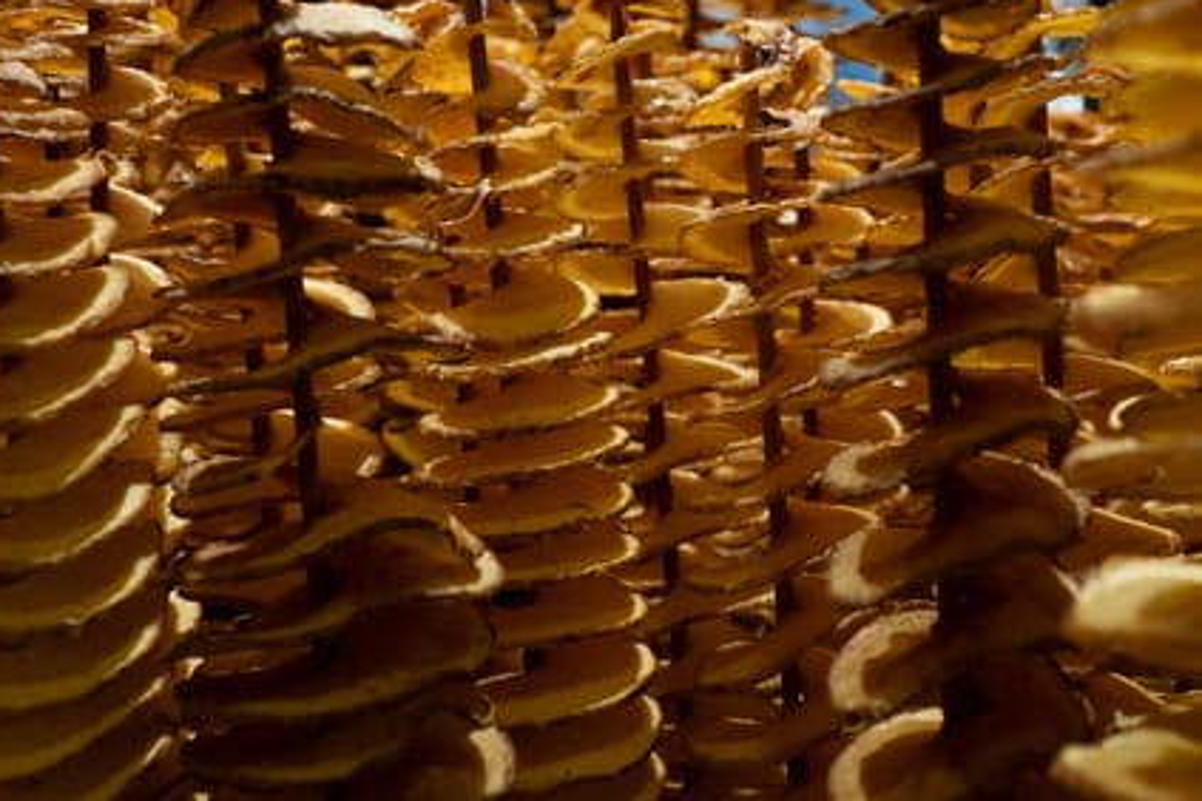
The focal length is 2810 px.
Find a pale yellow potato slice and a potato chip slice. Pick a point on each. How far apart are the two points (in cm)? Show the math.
Pale yellow potato slice: pixel (46, 589), depth ~ 55.0 cm
Potato chip slice: pixel (359, 589), depth ~ 54.4 cm
Difference in the image plane ~ 6.2 cm
Depth difference = 55.0 - 54.4 = 0.6 cm
Total distance = sqrt(difference in the image plane**2 + depth difference**2) = sqrt(6.2**2 + 0.6**2) = 6.2 cm
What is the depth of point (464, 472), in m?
0.584
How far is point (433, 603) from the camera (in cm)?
55.5
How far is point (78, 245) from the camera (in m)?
0.554
